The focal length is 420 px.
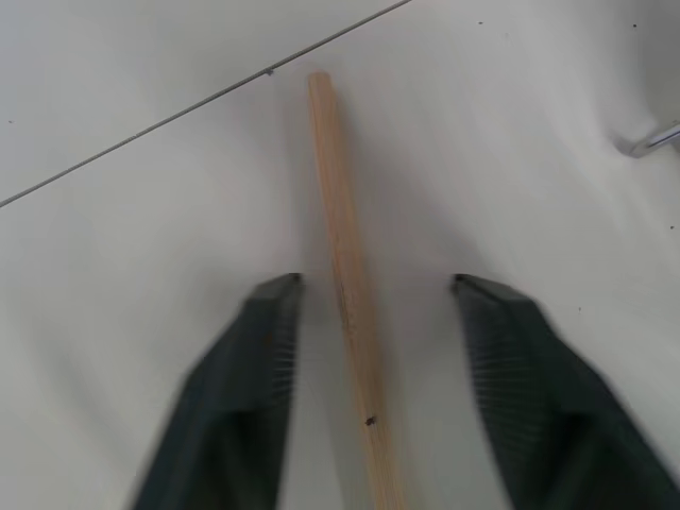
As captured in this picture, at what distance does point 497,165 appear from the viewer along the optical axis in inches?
4.01

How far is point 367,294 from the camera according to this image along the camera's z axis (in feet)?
0.322

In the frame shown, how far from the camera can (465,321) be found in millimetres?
95

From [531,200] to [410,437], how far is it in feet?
0.205

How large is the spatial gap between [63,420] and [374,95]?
0.113 metres

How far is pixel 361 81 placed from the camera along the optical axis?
0.348ft

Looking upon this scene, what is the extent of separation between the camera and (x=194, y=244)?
4.13 inches

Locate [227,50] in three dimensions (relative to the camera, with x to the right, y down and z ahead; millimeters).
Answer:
(-29, -55, 111)

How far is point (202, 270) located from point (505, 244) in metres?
0.074

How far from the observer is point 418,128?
0.340 feet

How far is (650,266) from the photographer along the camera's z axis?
98 mm

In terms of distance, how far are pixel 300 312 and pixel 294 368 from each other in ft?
0.042

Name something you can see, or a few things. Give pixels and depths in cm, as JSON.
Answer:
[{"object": "chopstick", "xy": [345, 266], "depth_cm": 9.7}]

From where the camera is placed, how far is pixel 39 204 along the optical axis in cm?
11.1

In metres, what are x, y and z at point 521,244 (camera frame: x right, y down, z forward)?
(0.043, -0.003, 0.100)
